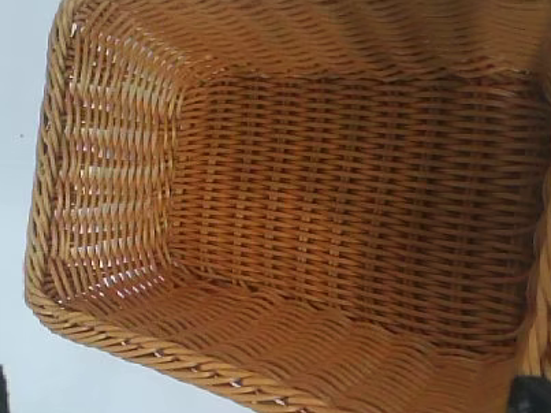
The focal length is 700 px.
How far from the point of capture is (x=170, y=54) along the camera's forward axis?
40.2 cm

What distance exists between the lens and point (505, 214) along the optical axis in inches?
12.48

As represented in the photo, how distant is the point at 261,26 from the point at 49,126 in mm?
127

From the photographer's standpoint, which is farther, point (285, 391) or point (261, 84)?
point (261, 84)

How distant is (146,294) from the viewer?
39.3 cm

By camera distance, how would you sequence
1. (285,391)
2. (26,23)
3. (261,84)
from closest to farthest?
1. (285,391)
2. (261,84)
3. (26,23)

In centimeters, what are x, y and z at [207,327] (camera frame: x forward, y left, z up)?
(34.8, 3.5, -6.2)

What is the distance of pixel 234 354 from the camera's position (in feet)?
1.042

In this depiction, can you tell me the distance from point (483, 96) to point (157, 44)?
180 mm

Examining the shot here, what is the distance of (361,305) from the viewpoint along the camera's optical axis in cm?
35.1

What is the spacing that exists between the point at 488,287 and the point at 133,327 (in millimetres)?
174

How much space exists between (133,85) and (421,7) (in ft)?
0.599

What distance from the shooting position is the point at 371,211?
1.160ft

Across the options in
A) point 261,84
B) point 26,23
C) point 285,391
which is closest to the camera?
point 285,391

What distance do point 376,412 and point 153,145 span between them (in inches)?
8.63

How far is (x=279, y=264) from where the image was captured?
0.381 meters

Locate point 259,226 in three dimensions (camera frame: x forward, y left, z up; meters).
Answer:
(0.392, 0.010, -0.011)

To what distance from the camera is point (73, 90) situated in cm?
37.3

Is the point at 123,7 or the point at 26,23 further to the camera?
the point at 26,23

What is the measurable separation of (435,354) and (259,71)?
183 millimetres

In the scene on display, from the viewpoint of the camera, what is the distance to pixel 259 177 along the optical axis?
39.4cm

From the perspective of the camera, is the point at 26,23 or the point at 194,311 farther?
the point at 26,23

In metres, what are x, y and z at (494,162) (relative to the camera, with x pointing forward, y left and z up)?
(0.320, -0.099, 0.020)
